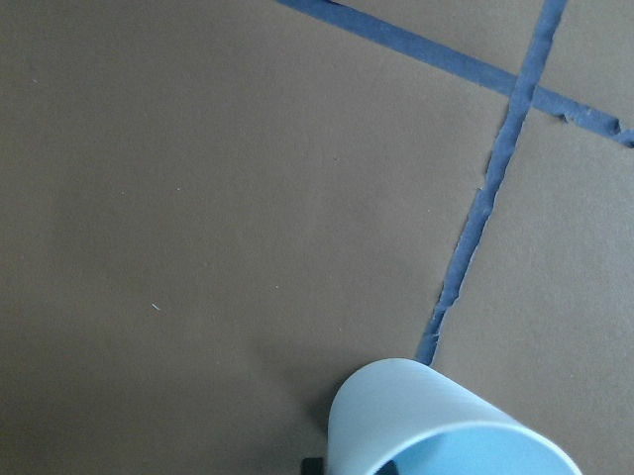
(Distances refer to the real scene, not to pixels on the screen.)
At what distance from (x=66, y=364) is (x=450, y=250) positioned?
174mm

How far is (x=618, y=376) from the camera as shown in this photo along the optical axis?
217 mm

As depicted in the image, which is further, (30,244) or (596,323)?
(596,323)

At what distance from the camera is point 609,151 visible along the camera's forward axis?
210mm

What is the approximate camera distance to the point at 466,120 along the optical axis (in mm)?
203

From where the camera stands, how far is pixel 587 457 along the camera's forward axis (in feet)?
0.718

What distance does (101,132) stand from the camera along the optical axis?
0.192 metres

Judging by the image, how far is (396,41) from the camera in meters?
0.199

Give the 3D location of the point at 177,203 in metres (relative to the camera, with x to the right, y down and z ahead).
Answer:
(-0.059, -0.016, 0.196)

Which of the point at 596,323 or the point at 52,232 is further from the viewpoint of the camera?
the point at 596,323

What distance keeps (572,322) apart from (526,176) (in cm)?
7.1

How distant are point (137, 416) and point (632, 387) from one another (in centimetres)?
22.9

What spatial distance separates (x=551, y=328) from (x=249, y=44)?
0.185 m

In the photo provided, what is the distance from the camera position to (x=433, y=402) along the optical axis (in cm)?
16.2

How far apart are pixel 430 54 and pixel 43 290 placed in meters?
0.194

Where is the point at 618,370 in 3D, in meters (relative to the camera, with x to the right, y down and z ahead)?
(0.143, 0.062, 0.217)

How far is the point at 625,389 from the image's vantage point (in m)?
0.218

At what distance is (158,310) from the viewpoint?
198mm

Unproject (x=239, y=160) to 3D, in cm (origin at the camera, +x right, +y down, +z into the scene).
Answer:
(-3.3, -3.4, 19.7)

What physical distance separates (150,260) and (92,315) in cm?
3.4

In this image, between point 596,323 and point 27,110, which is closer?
point 27,110
